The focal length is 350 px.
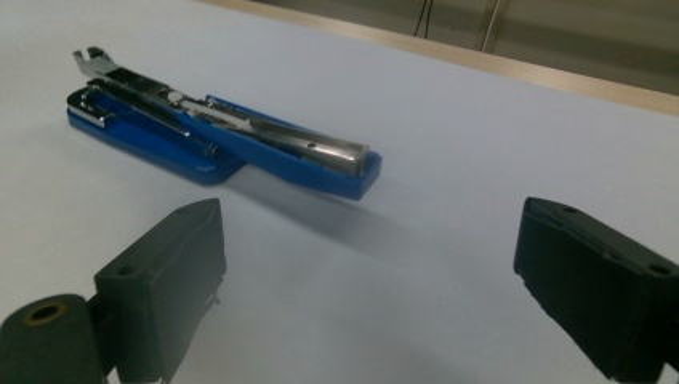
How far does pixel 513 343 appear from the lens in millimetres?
136

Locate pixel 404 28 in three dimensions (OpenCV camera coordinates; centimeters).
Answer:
(25.3, -63.0, 132.2)

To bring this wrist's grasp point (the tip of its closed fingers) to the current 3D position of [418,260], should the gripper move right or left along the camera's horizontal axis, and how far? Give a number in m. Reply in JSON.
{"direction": "right", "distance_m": 0.029}

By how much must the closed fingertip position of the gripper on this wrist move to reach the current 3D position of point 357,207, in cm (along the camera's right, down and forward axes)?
(0.2, 0.0, 7.4)

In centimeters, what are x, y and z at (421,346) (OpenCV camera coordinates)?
(3.2, 6.0, 13.4)

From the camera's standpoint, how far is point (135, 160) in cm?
20.7

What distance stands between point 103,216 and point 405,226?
6.05 inches

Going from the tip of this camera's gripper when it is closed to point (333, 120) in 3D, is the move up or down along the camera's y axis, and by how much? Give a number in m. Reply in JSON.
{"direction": "up", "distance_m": 0.059}

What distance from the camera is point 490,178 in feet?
0.68

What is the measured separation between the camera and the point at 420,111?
25.9 centimetres

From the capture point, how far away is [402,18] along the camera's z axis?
4.276 ft

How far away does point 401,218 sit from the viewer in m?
0.18

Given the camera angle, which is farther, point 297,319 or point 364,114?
point 364,114

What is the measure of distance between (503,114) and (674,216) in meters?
0.12

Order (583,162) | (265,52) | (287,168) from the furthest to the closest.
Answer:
(265,52)
(583,162)
(287,168)

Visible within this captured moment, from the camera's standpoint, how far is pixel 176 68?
29.5 cm

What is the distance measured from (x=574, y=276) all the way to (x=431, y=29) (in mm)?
1433

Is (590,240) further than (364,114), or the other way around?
(364,114)

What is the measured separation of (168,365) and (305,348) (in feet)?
0.24

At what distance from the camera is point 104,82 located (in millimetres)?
219

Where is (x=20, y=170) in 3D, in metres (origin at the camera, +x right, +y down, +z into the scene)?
(-0.181, -0.013, 0.197)

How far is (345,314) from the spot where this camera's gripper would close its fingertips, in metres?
0.05

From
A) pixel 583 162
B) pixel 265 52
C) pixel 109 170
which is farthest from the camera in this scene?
pixel 265 52

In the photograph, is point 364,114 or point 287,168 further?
point 364,114

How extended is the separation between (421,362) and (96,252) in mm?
150

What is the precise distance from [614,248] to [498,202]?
128mm

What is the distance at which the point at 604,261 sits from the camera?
0.07m
